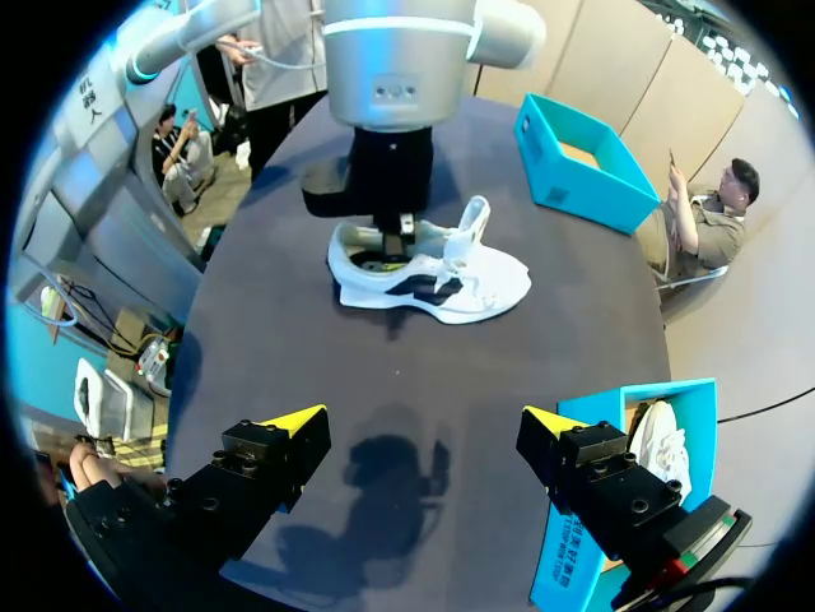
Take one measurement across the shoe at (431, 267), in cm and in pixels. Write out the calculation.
Physical size: about 23.6 cm
Edges: (340, 286), (503, 253)
Size in the image = sqrt((503 - 340)^2 + (286 - 253)^2) = 166 px
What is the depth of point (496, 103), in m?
0.73
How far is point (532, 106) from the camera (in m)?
0.49
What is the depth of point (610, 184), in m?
0.41
